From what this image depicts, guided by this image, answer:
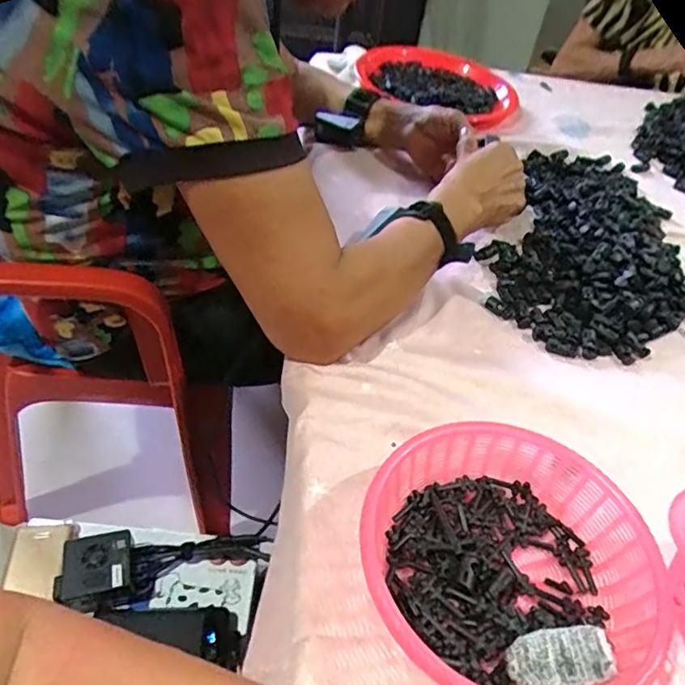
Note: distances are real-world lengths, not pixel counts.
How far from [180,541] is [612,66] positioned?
4.227ft

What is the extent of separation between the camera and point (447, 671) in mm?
272

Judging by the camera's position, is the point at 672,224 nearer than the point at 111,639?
No

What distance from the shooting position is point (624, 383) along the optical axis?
1.619ft

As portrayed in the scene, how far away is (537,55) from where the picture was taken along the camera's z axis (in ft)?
7.224

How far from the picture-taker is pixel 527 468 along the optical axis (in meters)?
0.394

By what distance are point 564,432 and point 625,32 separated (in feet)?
3.886

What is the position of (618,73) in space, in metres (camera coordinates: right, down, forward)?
(0.605, -0.591, 1.245)

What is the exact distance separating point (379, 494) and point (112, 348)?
37.0 centimetres

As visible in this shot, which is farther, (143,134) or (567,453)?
(143,134)

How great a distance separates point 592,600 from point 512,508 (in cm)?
7.0

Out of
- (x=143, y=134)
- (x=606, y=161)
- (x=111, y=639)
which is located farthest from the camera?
(x=606, y=161)

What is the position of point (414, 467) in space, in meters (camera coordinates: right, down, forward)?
(0.048, 0.084, 0.381)

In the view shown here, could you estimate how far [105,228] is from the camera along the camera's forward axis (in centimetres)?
51.3

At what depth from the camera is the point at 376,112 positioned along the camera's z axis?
754 mm

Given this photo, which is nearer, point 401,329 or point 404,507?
point 404,507

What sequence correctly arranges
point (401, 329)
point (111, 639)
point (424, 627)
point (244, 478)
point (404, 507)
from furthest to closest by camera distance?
1. point (244, 478)
2. point (401, 329)
3. point (404, 507)
4. point (424, 627)
5. point (111, 639)

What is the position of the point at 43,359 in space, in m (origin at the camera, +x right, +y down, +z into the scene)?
(-0.345, 0.020, 0.654)

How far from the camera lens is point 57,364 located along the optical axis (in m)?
0.661

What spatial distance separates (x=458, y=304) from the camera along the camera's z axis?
1.817 feet

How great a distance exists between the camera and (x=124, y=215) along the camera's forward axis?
503 millimetres

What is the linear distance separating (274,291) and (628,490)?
0.300 m

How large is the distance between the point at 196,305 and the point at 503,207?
1.104 ft
